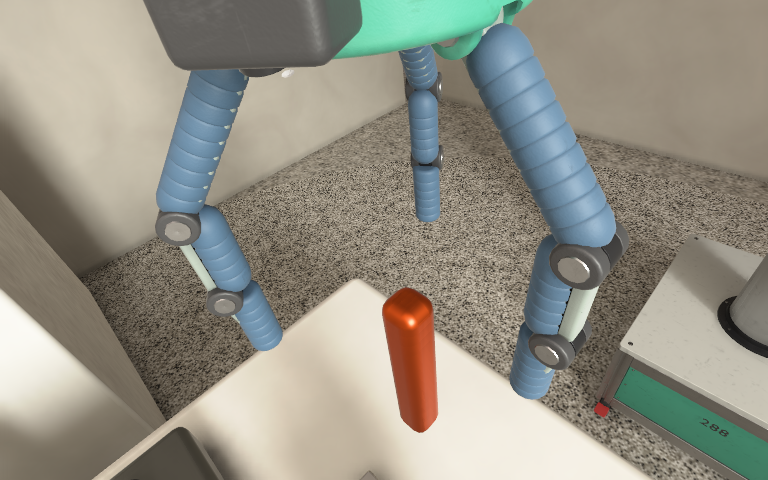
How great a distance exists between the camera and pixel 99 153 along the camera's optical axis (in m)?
1.79

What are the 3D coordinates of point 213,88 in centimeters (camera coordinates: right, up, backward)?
(-5.0, 4.5, -11.9)

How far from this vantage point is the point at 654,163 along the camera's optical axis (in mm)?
2117

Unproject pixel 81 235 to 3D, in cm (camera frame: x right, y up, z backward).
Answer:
(-139.5, 2.1, -186.8)

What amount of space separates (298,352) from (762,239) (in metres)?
1.97

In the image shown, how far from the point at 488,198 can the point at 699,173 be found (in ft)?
3.43

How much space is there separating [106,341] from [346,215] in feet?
3.72

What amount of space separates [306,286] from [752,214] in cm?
195.0

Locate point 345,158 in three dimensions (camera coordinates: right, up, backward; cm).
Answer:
(-23.9, 50.7, -251.9)

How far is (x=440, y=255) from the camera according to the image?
1778 millimetres

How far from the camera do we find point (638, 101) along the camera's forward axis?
2.11 meters

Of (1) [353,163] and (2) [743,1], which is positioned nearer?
(2) [743,1]

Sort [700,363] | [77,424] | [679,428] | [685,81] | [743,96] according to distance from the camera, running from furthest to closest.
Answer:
[685,81], [743,96], [679,428], [700,363], [77,424]

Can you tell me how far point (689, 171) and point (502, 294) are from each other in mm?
1290

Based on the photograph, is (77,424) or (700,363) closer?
(77,424)

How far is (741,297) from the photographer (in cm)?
97.8

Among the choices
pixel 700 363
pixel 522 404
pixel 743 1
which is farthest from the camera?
pixel 743 1

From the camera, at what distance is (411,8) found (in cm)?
8.1

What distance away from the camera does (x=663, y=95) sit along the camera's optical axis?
2.01m

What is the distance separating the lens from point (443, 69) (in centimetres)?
287.6

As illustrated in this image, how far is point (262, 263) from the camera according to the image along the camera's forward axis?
1.87 m

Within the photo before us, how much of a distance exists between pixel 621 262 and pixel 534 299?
69.19 inches
